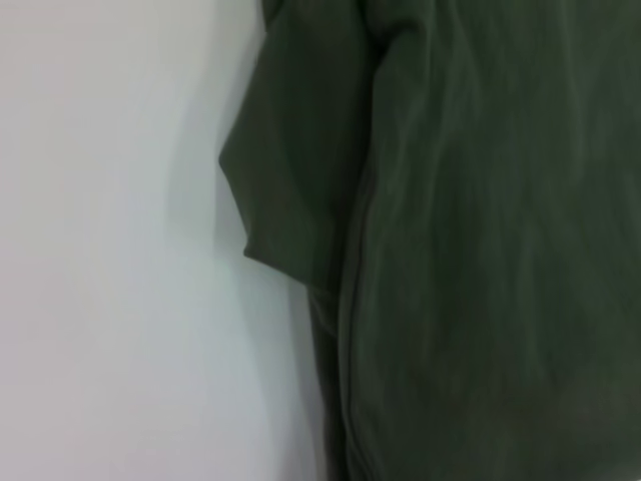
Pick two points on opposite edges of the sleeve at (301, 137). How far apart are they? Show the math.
Physical size: about 4.2 cm
Opposite edges: (234, 123), (366, 151)
Size in the image = sqrt((366 - 234)^2 + (151 - 123)^2) = 135 px
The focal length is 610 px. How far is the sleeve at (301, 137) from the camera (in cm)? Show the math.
Distance from the camera = focal length * physical size / size in the image = 610 * 4.2 / 135 = 19.0 cm
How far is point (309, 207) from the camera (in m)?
0.190
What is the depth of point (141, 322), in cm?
16.6
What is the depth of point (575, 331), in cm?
24.9
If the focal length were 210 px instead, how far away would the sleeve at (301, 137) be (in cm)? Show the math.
Distance from the camera = focal length * physical size / size in the image = 210 * 4.2 / 135 = 6.5 cm
